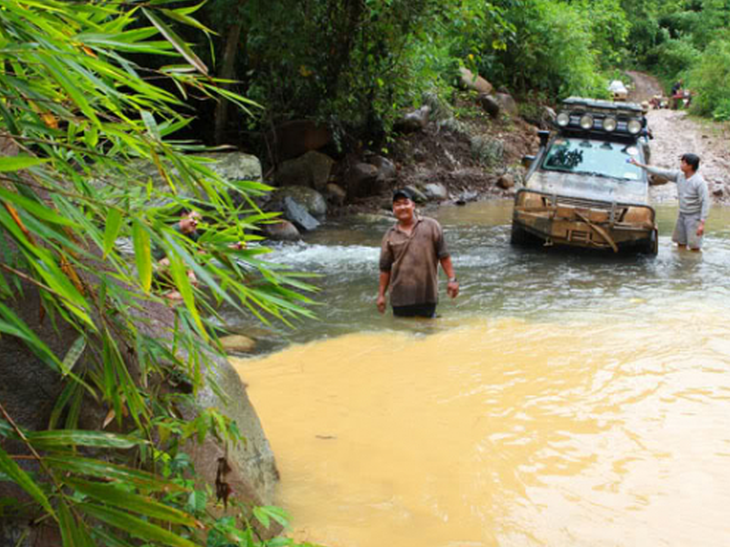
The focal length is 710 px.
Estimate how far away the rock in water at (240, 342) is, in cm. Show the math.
Endpoints: (220, 343), (257, 343)
True size ≈ 33.5 cm
Size in pixels = 257 - 220 = 37 px
Distance from the camera = focal length * true size / size in pixels = 710 * 33.5 / 37 = 642.8 cm
